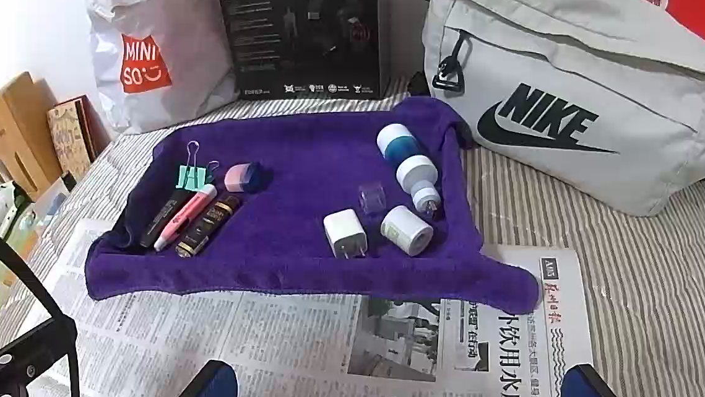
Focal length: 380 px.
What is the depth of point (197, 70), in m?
0.415
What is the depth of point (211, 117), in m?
0.475
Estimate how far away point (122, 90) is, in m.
0.391
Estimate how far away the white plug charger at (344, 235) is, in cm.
29.8
